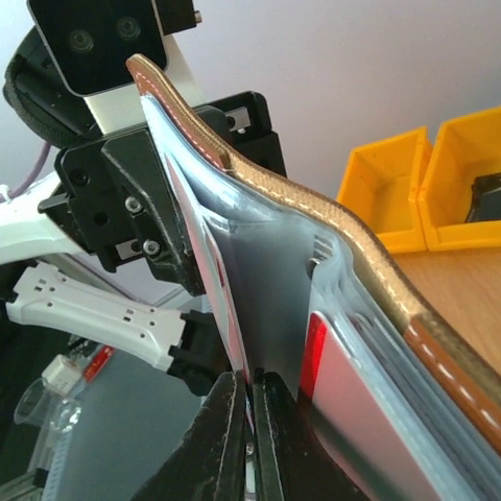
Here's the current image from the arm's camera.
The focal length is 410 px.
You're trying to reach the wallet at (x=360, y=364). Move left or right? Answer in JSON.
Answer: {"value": "right"}
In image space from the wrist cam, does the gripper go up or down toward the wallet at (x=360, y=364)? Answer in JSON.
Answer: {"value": "up"}
